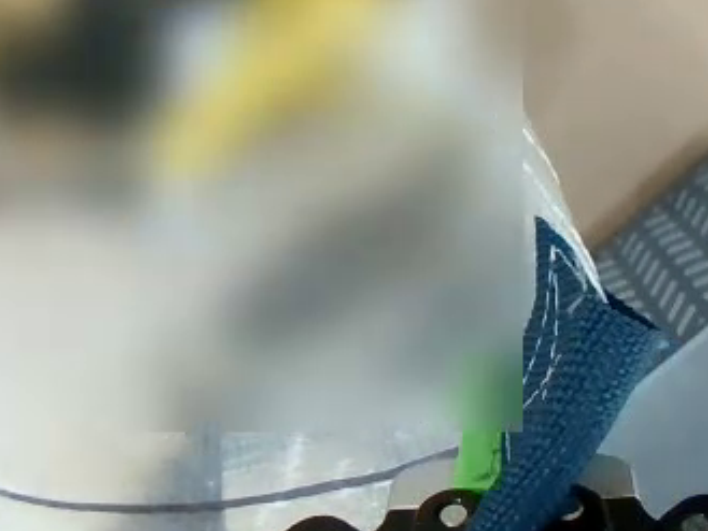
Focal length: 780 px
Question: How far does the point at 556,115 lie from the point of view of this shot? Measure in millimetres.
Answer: The depth is 363 mm.

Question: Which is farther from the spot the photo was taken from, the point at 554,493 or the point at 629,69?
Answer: The point at 629,69 sits farther back.

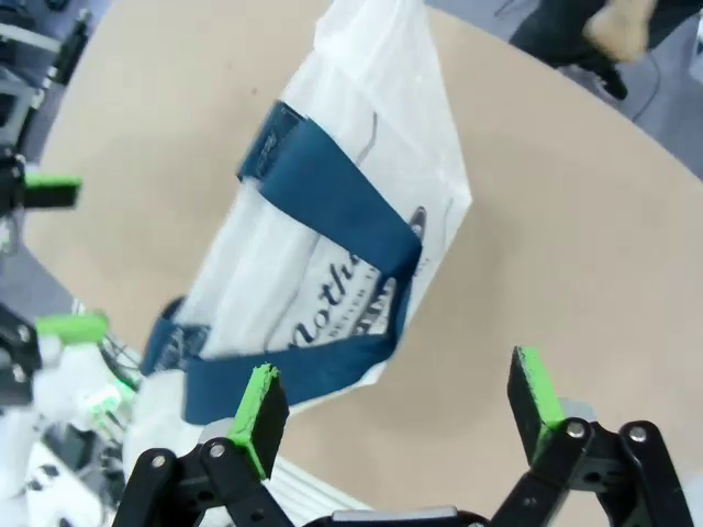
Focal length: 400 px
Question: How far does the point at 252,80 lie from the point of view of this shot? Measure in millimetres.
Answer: The depth is 461 mm.

